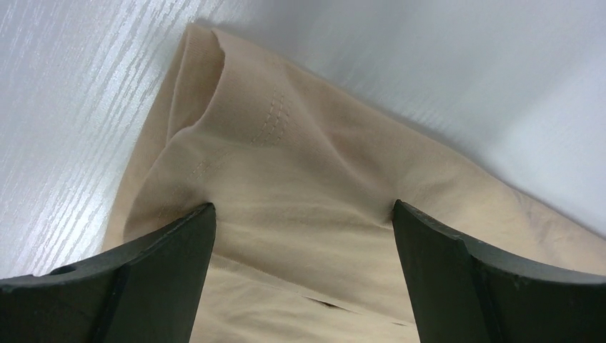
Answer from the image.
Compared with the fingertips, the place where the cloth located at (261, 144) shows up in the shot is higher.
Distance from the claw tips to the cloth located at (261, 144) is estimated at 4.3 cm.
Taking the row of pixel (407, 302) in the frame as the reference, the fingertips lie above it.
